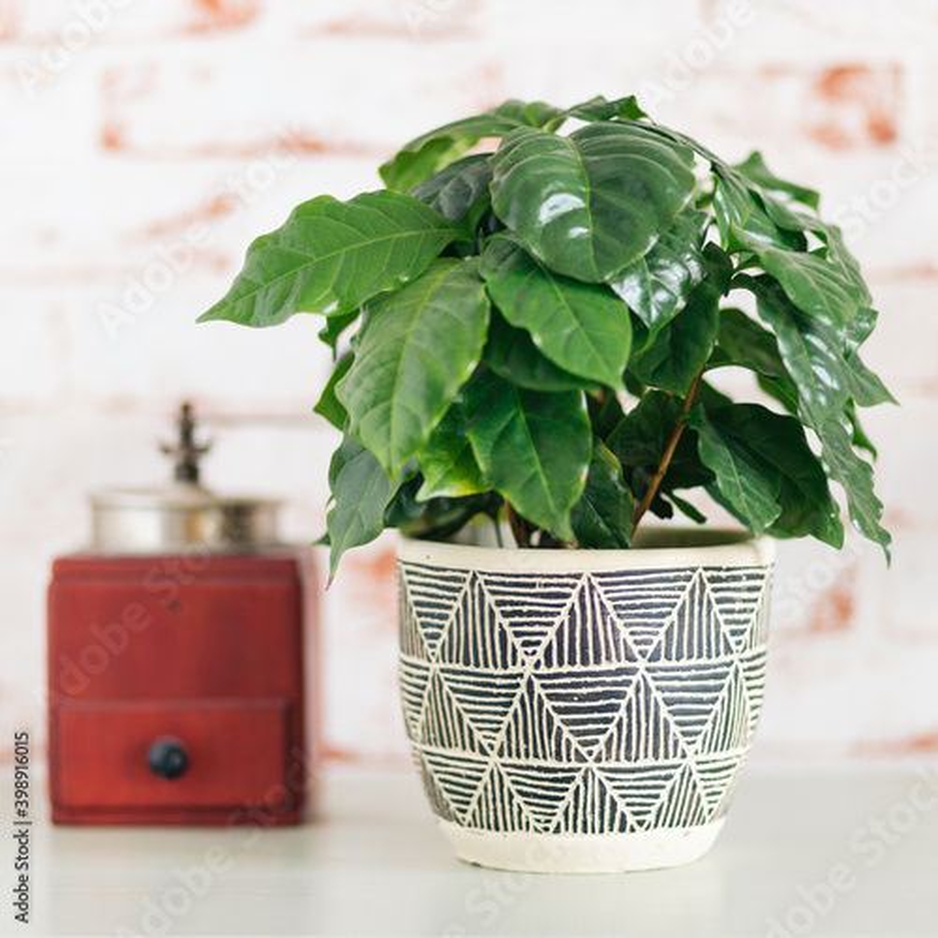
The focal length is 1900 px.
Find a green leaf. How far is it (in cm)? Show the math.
Location: (334, 257)
Edges: (199, 317), (441, 216)
Apparent size = sqrt((441 - 199)^2 + (317 - 216)^2) = 262 px
Physical size: about 9.2 cm
Distance from the camera = focal length * physical size / apparent size = 1900 * 9.2 / 262 = 66.7 cm
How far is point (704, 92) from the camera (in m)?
0.93
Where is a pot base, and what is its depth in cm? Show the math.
Location: (580, 848)
Edges: (456, 848), (711, 845)
Apparent size = sqrt((711 - 456)^2 + (848 - 845)^2) = 255 px
Physical size: about 9.5 cm
Distance from the camera = focal length * physical size / apparent size = 1900 * 9.5 / 255 = 70.8 cm
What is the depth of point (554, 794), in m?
0.69
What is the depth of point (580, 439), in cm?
63.2
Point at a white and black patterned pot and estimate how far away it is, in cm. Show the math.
Location: (582, 698)
Edges: (406, 721), (762, 672)
Apparent size = sqrt((762 - 406)^2 + (721 - 672)^2) = 359 px
Physical size: about 13.1 cm
Distance from the camera = focal length * physical size / apparent size = 1900 * 13.1 / 359 = 69.3 cm
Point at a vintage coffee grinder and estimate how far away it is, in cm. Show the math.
Location: (181, 659)
Edges: (173, 820), (188, 408)
Apparent size = sqrt((188 - 173)^2 + (820 - 408)^2) = 412 px
Physical size: about 17.3 cm
Distance from the camera = focal length * physical size / apparent size = 1900 * 17.3 / 412 = 79.8 cm
